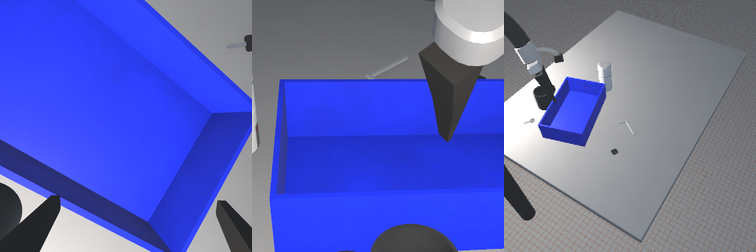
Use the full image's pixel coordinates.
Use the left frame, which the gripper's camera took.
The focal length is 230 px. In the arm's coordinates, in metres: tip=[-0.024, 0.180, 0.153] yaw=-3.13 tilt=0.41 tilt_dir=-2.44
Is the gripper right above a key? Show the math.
Key: pixel (248, 43)
Spot straight below the gripper: (101, 160)
Error right in the picture ~ 0.198 m
Error up in the picture ~ 0.158 m
Picture right, in the arm's axes = (cos(yaw), sin(yaw)) = (cos(-3.13), sin(-3.13)) = (-1.000, -0.012)
Picture up, in the arm's axes = (-sin(yaw), cos(yaw)) = (0.012, -1.000)
Move = error right * picture right + error up * picture up = 0.198 * (-1.000, -0.012) + 0.158 * (0.012, -1.000) = (-0.196, -0.160) m
Goal = tip + move = (-0.024, 0.180) + (-0.196, -0.160) = (-0.220, 0.020) m
Length of the move = sqrt((-0.196)**2 + (-0.160)**2) = 0.253 m
Lined up (within 0.02 m)? 0.253 >= 0.02, so no
